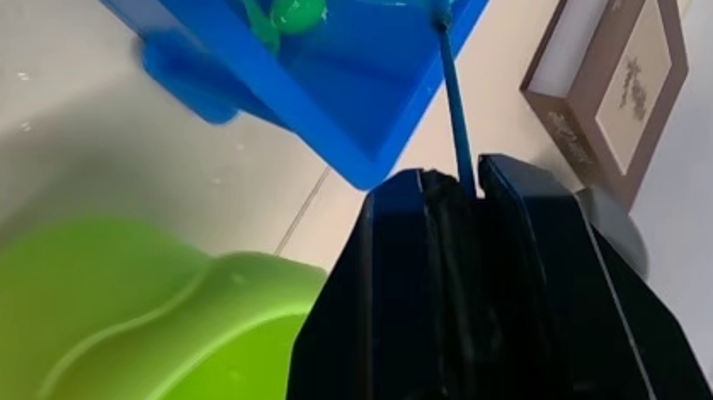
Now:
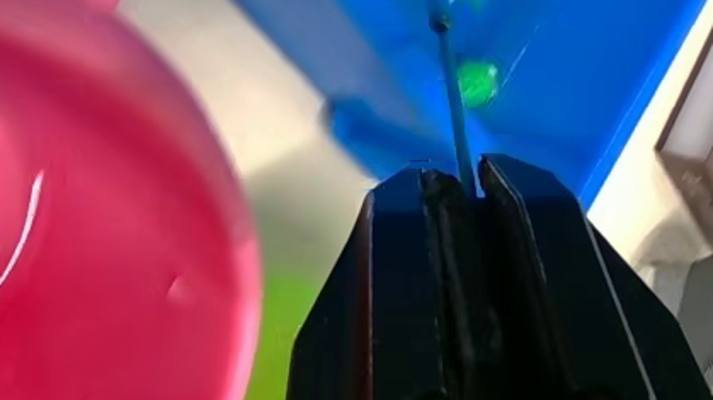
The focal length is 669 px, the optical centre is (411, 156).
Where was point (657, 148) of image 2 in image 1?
[522, 89]
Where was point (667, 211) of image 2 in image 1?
[538, 151]
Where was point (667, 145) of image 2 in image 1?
[532, 85]
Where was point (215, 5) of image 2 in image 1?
out of view
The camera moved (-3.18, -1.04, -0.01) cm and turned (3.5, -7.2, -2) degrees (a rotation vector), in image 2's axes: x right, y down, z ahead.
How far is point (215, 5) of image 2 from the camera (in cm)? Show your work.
Match in image 1: out of view, so can't triangulate
Estimated depth ≈ 19.8 cm
